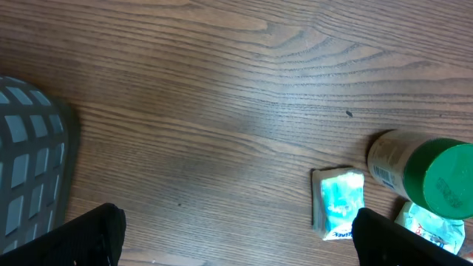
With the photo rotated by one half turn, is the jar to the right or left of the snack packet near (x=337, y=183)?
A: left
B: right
A
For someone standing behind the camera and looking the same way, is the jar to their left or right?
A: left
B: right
B
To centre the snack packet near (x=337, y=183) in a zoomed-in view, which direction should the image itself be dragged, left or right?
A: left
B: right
A
